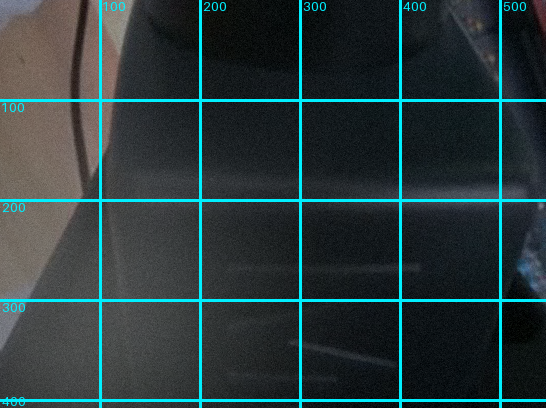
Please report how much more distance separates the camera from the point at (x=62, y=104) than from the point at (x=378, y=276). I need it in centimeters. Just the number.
27.5
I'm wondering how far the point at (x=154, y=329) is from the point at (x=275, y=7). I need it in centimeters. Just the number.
3.3
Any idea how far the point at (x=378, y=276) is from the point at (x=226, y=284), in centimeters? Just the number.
1.4
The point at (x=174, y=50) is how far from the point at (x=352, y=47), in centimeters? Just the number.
1.8
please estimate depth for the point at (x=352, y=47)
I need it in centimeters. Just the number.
6.5
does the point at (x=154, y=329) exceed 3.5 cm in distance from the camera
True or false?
true
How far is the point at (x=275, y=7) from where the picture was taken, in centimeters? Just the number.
6.2
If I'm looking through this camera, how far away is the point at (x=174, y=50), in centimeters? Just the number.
6.8
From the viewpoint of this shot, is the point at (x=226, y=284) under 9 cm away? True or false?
true
